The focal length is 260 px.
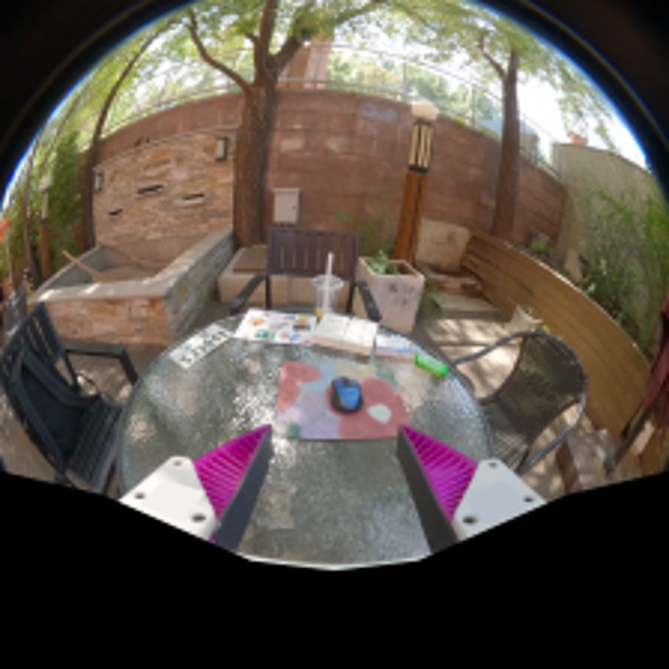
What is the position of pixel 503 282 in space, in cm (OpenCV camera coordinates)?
(205.8, -62.9, 267.1)

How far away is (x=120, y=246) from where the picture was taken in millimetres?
2723

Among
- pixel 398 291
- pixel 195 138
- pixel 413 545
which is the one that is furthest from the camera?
pixel 195 138

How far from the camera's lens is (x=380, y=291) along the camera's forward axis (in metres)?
1.844

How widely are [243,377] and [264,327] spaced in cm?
20.2

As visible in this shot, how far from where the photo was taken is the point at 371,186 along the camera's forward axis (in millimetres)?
3036

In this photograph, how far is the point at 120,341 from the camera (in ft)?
5.216

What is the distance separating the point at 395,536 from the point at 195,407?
1.394 ft

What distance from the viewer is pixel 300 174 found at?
9.398 ft

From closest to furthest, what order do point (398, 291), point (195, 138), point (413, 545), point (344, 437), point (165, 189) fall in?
point (413, 545) < point (344, 437) < point (398, 291) < point (195, 138) < point (165, 189)

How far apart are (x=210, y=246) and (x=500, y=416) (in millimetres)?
2682

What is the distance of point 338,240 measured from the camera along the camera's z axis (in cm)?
127.9

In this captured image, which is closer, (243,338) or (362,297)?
(243,338)

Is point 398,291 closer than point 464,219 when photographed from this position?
Yes

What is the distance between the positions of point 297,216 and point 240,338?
2.832 m

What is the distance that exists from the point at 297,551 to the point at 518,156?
4.078m

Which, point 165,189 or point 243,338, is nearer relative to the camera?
point 243,338

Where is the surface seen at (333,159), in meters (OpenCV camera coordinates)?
(-0.024, -2.209, 2.790)

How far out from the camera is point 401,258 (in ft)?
7.580

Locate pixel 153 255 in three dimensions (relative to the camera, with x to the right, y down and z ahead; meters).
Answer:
(-2.566, -1.110, 2.915)

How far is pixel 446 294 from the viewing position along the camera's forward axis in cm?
304.3

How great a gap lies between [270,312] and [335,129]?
3.092 m

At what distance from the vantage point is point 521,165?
8.921 feet
